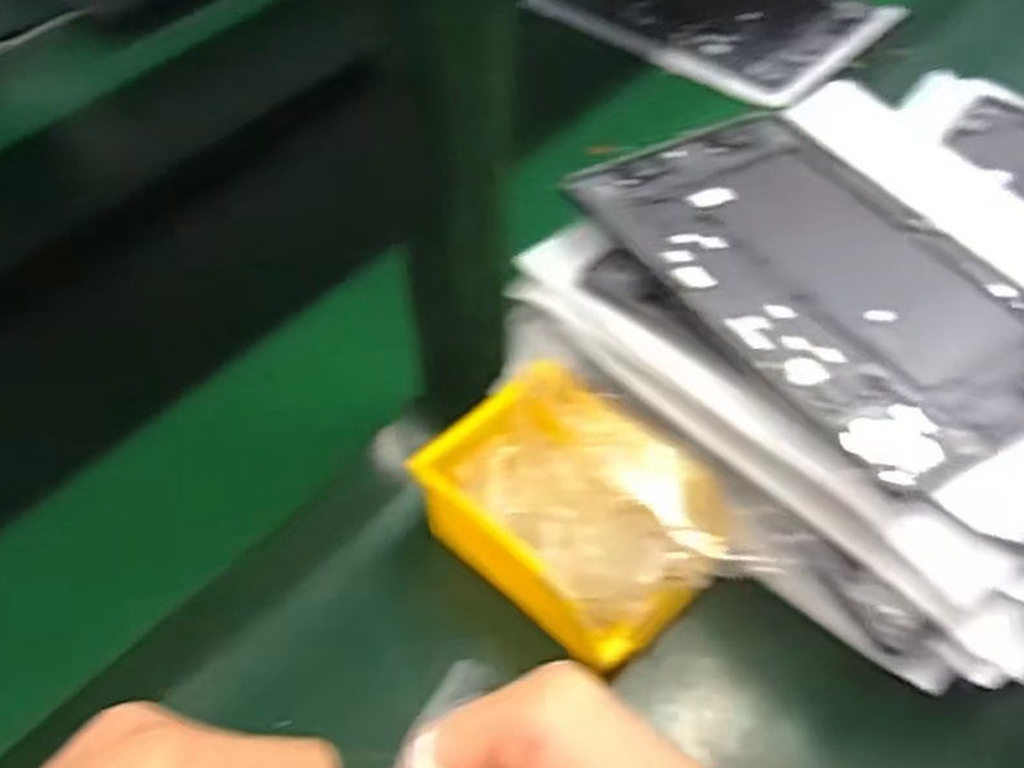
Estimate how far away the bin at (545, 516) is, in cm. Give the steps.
Opposite edges: (465, 414), (688, 607)
Actual size: about 15.5 cm
Size in the image = sqrt((688 - 465)^2 + (607 - 414)^2) = 295 px
Focal length: about 940 px
Distance from the camera = focal length * actual size / size in the image = 940 * 15.5 / 295 = 49.4 cm
